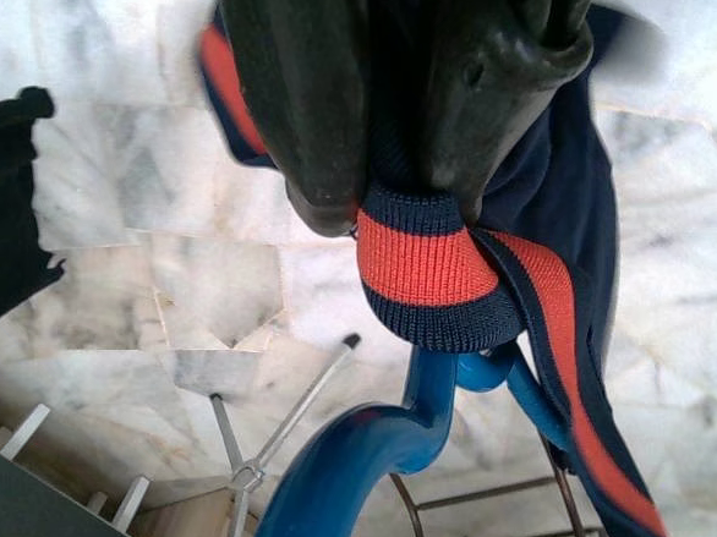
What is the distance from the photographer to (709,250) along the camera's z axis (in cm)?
90.1

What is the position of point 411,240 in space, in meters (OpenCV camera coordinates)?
(0.008, -0.004, 0.073)

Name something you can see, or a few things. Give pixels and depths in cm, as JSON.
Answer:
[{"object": "ribbed collar", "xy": [423, 261], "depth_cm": 7.5}]

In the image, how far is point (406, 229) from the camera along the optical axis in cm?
7.1

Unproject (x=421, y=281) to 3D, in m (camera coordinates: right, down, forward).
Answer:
(0.010, 0.002, 0.077)

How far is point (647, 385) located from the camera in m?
1.098

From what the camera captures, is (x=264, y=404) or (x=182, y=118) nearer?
(x=182, y=118)

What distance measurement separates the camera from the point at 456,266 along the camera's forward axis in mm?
75

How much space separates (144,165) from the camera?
936 millimetres

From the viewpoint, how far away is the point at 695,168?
0.817 m

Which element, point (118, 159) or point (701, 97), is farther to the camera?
point (118, 159)

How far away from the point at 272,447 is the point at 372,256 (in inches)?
39.08

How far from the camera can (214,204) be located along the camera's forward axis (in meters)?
0.967

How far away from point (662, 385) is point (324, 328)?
0.773 metres

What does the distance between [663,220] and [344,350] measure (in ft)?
2.214

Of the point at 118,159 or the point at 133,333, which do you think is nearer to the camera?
the point at 118,159

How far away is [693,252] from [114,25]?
3.608 ft

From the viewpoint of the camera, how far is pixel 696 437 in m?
1.174
